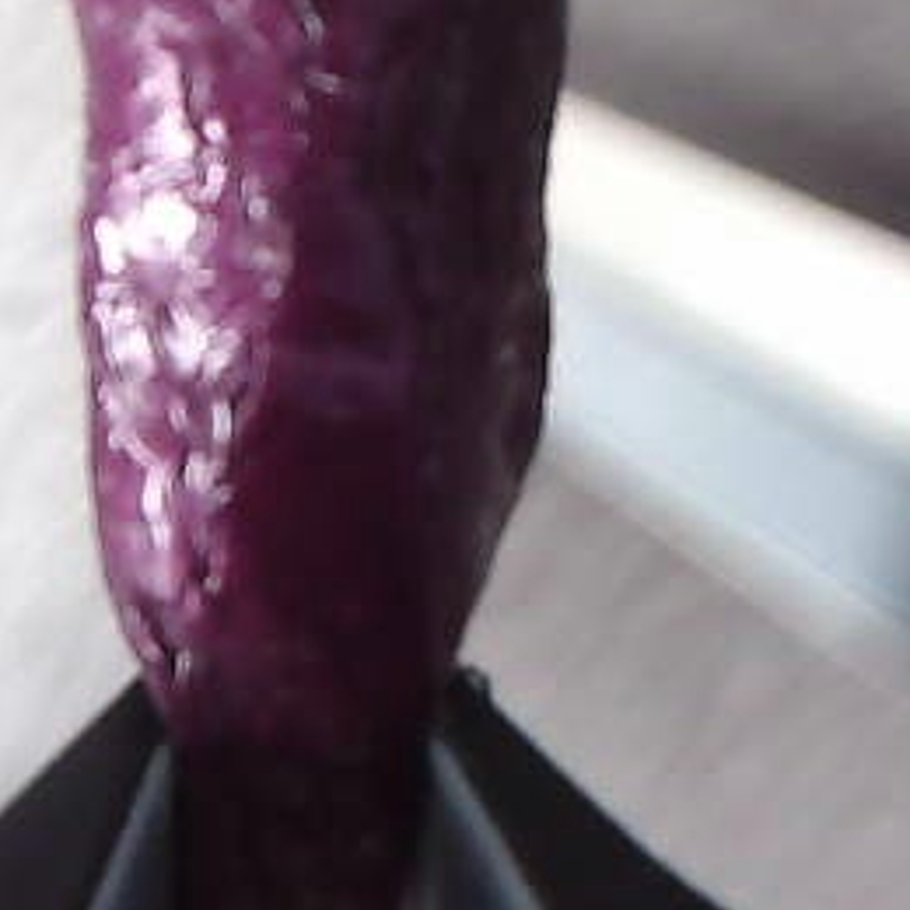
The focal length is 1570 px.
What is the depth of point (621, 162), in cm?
22.2
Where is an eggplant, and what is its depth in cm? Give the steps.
Location: (309, 271)
Edges: (82, 313), (547, 313)
Apparent span = 547 - 82 = 465 px
Real span ~ 3.1 cm
Distance = focal length * real span / apparent span = 1570 * 3.1 / 465 = 10.5 cm
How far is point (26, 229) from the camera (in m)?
0.396
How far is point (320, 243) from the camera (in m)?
0.098
